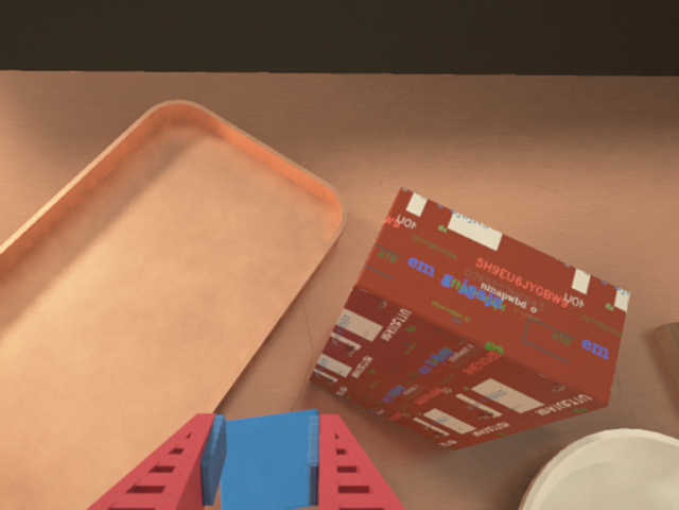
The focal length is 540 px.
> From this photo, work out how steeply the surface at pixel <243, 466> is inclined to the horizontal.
0 degrees
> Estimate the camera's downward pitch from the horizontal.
63 degrees
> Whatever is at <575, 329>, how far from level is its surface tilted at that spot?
0 degrees
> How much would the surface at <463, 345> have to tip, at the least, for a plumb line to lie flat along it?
0 degrees
